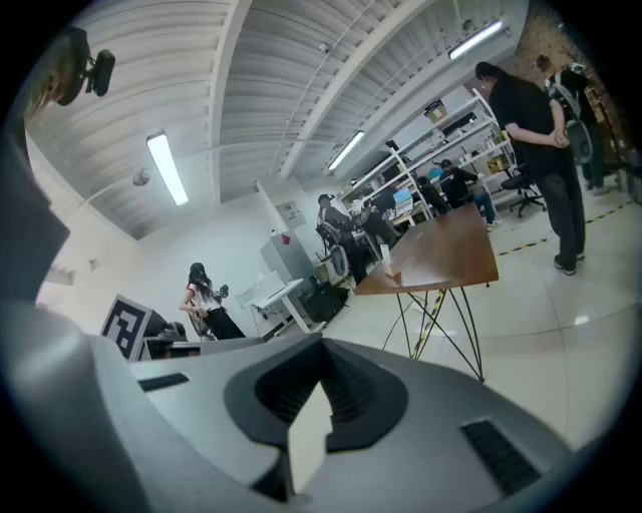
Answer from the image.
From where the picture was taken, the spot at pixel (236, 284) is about 2.41 metres away.
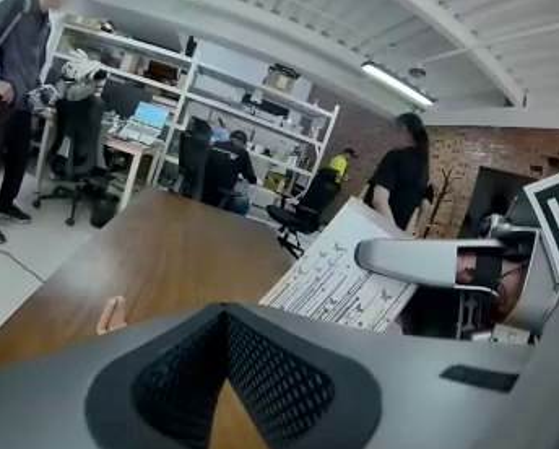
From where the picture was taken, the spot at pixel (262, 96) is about 2.95 metres away.
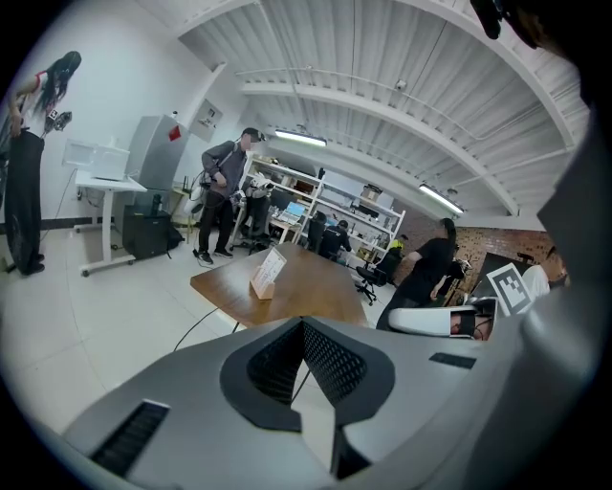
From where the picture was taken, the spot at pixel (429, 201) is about 3.03 metres away.
